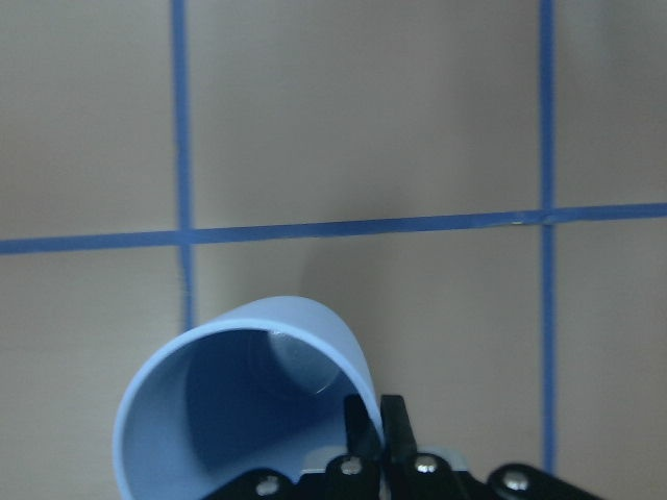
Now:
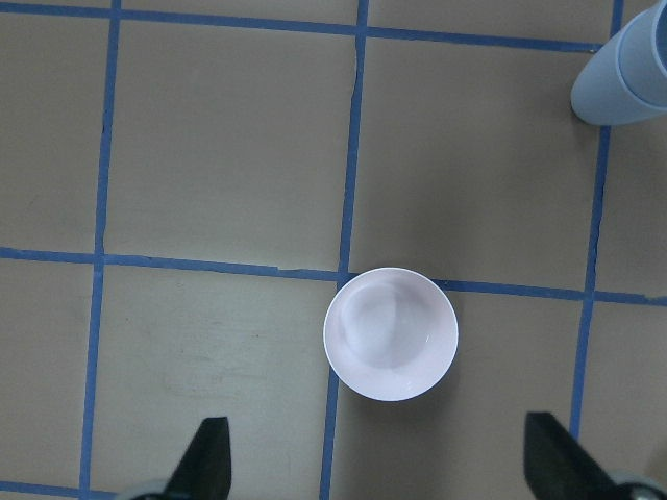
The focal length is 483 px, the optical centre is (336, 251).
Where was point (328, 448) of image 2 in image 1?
out of view
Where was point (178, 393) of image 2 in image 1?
out of view
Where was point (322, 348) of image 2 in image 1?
out of view
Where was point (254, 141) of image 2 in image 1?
[50, 414]
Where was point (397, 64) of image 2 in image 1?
[244, 276]
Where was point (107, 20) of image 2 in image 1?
out of view
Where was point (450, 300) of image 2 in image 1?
out of view
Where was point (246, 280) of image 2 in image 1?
out of view
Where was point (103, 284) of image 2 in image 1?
out of view
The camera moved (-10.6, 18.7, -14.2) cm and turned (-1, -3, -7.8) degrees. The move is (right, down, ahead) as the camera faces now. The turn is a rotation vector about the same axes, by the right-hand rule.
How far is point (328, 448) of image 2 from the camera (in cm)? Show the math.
In image 1: out of view, so can't triangulate
Depth: about 48.4 cm
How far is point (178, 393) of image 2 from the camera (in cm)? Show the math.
In image 1: out of view, so can't triangulate
Depth: about 48.5 cm
